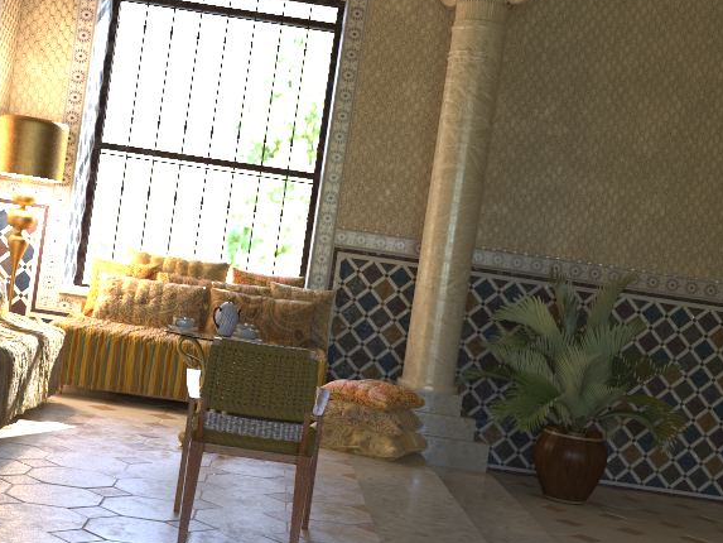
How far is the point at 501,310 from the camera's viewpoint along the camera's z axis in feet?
39.1

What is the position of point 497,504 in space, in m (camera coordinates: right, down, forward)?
(1.22, 2.09, 10.05)

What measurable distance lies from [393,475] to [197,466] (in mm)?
3443

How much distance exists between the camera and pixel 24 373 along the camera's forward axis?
357 inches

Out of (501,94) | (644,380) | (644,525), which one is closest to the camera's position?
(644,525)

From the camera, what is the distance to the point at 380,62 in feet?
42.3

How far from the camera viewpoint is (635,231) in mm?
13124

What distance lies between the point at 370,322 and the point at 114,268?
9.77ft

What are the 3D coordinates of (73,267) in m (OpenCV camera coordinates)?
(-3.48, -0.05, 13.37)

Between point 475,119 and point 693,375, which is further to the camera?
point 693,375

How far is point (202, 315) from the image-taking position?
12.1m

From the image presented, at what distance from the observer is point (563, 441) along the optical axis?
11541 millimetres

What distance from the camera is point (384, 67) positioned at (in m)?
12.9

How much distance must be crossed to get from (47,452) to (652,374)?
6.77 m

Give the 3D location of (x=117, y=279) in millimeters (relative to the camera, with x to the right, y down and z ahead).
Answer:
(-2642, 89, 12001)

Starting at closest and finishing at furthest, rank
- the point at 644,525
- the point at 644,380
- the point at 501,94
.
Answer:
the point at 644,525
the point at 644,380
the point at 501,94

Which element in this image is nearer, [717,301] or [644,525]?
[644,525]

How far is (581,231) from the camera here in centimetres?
1308

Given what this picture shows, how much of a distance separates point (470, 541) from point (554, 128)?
6632mm

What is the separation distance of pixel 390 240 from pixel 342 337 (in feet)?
4.10

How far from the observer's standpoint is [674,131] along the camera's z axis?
1316 cm

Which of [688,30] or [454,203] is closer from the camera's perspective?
[454,203]

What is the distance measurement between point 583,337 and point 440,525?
16.0 ft
